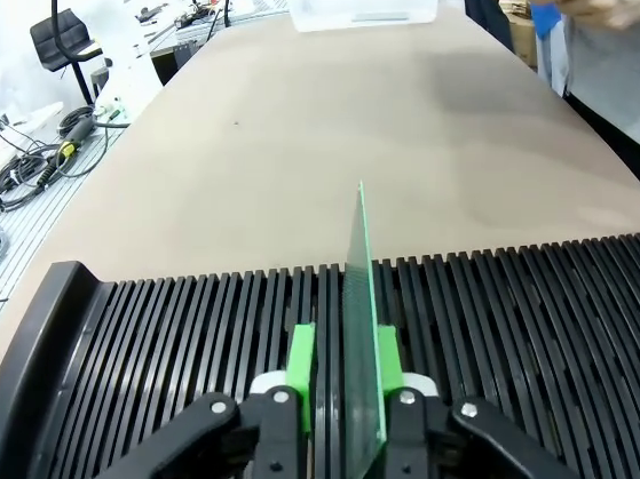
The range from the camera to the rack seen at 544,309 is 200 mm.
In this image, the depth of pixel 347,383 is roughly 188 mm.
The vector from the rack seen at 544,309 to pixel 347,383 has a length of 115 mm.
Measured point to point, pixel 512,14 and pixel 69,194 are 3133 mm apart.
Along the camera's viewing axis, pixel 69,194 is 718 mm out.
